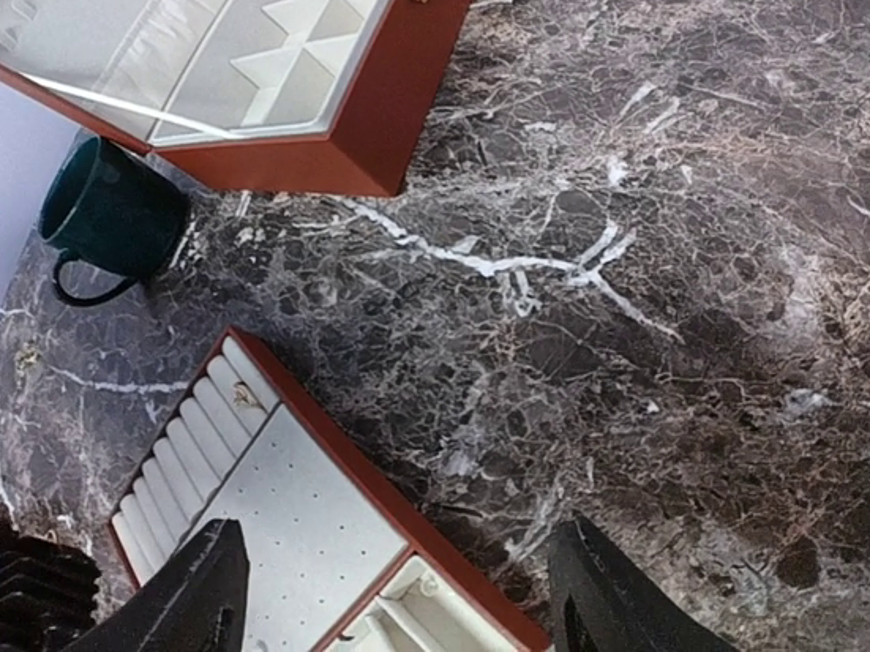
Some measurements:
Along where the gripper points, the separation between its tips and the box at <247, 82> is 342 mm.
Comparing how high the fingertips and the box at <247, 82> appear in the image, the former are lower.
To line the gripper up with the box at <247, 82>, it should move 113 mm left and 53 mm up.
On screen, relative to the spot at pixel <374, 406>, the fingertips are lower.
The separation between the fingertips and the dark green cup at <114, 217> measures 316 mm.
